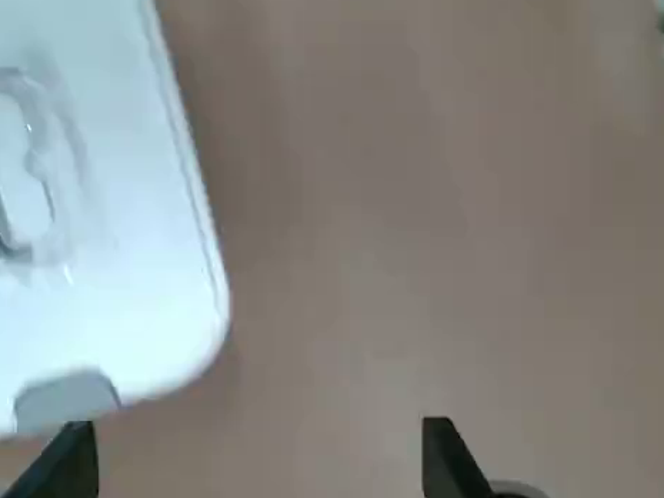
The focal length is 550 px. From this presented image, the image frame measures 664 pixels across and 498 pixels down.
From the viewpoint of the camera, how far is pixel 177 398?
36.7 centimetres

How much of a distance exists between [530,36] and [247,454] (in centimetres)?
34.9

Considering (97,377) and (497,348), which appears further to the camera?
(497,348)

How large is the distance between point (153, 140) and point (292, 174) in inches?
3.59

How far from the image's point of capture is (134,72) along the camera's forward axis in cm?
33.8

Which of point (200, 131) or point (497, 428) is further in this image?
point (497, 428)

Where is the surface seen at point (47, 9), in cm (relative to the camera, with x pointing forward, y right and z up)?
(32.7, -17.8, 15.0)

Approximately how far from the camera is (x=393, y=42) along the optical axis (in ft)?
1.218

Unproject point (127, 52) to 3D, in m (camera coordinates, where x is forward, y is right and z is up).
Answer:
(0.336, -0.129, 0.125)

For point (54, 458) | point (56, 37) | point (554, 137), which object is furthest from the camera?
point (554, 137)

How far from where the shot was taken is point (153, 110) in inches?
13.42

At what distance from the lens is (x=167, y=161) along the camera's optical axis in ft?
1.129

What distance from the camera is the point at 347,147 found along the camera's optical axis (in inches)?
14.58

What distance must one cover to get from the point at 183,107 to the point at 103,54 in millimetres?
59

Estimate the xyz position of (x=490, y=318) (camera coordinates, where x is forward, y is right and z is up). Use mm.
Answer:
(401, 111, -49)

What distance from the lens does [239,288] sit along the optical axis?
36.5 cm

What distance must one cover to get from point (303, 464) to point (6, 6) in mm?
358

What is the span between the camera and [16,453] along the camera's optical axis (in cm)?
35.1

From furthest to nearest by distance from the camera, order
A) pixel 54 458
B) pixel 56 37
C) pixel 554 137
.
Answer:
pixel 554 137 → pixel 56 37 → pixel 54 458

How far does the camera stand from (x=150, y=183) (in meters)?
0.343

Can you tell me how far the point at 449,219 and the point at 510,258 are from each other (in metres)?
0.053

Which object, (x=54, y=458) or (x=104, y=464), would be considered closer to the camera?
(x=54, y=458)

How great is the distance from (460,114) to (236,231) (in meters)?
0.173
